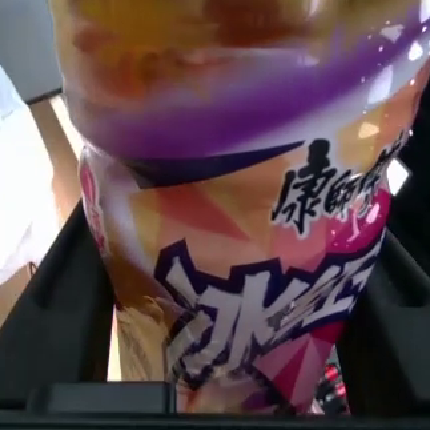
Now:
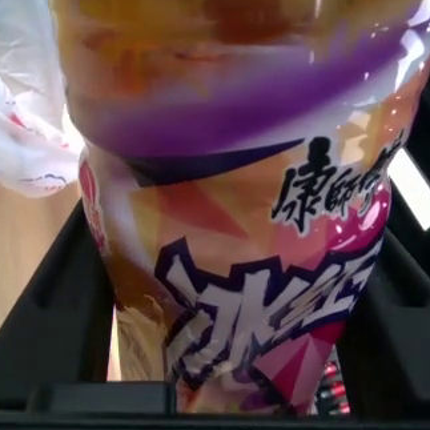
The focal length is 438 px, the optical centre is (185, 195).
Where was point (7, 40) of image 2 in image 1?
out of view
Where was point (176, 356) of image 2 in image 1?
on the gripper
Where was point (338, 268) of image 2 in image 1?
on the gripper
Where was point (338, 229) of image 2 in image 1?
on the gripper
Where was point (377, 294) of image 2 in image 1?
on the gripper
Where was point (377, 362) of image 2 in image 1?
on the gripper
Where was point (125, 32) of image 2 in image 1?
on the gripper
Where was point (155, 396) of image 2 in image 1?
on the gripper
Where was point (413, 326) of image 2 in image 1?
on the gripper
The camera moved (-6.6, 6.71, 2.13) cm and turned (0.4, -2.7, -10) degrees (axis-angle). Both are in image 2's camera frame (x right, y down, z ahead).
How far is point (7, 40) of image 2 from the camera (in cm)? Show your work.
Match in image 1: out of view, so can't triangulate
Depth by eye ≈ 45.2 cm
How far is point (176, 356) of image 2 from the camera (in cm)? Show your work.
Match in image 1: it moves with the camera, so can't triangulate
Depth by eye ≈ 8.5 cm
